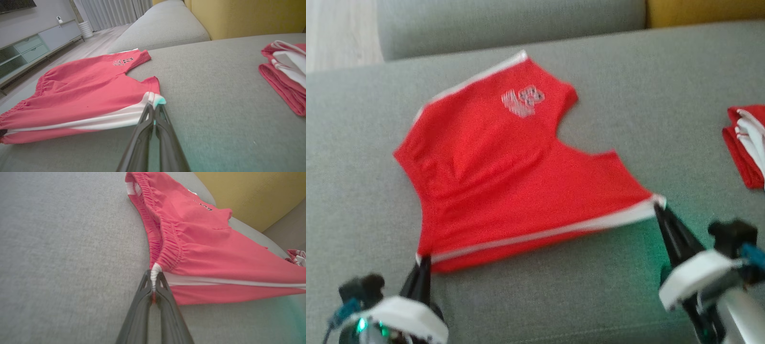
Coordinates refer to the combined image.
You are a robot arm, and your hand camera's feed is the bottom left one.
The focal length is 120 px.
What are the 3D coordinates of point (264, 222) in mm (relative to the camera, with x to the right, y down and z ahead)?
(604, -221, 602)

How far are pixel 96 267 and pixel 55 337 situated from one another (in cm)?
6.0

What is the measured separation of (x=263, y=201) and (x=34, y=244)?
0.794 meters

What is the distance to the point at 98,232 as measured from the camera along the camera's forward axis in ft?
0.424

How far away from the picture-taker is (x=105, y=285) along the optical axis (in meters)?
0.105

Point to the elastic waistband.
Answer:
[167, 251]

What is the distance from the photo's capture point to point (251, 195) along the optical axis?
52.0 centimetres

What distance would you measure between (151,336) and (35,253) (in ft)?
0.399

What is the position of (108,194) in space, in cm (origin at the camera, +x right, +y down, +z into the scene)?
(-6.8, -10.5, 17.6)

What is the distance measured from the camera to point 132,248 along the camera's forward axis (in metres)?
0.136

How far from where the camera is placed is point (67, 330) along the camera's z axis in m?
0.081

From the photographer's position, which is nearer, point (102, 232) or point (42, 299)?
point (42, 299)

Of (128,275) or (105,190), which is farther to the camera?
(105,190)

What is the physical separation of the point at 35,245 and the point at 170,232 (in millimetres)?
129

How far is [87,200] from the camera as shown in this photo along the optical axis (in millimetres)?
152

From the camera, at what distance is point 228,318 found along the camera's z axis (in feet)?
0.453

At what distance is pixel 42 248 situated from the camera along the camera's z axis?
3.94 inches

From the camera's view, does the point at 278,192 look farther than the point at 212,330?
Yes
